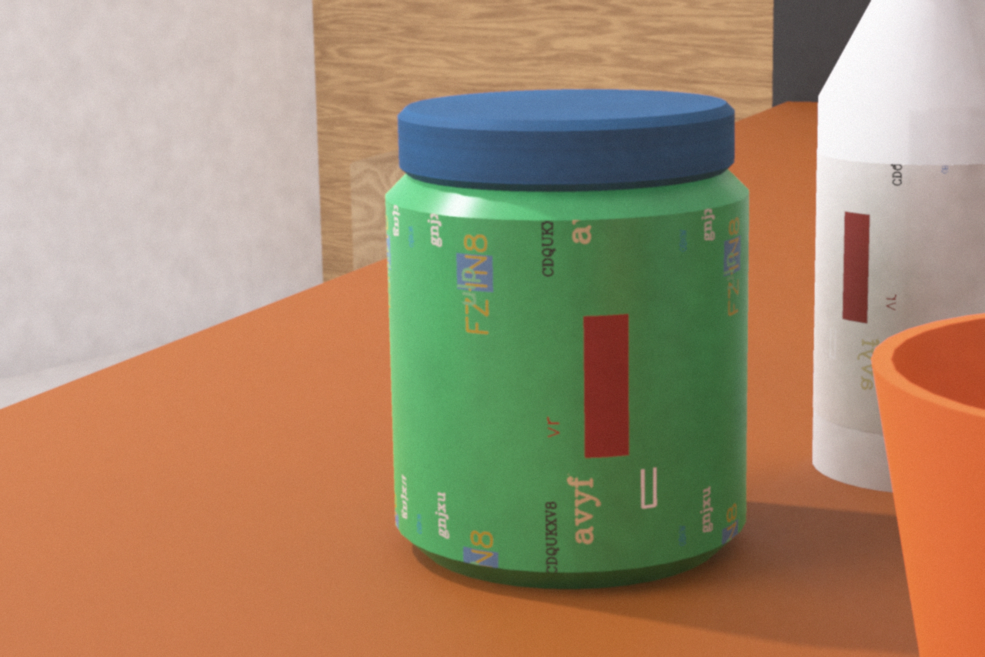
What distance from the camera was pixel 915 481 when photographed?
280mm

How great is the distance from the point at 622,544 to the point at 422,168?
9.1cm

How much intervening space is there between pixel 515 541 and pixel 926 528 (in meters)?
0.142

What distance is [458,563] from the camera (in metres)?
0.419

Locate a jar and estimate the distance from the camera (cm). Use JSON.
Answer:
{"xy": [569, 335], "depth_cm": 39.7}

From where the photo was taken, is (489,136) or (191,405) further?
(191,405)

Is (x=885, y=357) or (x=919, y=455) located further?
(x=885, y=357)

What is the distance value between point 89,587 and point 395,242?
0.102m

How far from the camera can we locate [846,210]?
47.4 cm

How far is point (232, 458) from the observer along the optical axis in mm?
522

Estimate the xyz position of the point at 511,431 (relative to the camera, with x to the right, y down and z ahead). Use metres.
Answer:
(0.004, 0.022, 0.404)

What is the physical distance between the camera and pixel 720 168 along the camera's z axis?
1.351ft

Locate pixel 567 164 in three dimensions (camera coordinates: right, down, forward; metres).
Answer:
(0.015, -0.034, 0.393)

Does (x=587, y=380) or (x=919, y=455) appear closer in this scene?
(x=919, y=455)

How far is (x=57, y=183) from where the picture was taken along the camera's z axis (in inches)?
160.85

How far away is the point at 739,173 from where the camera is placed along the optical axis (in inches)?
42.19

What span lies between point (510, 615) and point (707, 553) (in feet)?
0.163

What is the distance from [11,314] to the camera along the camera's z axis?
4.039 metres
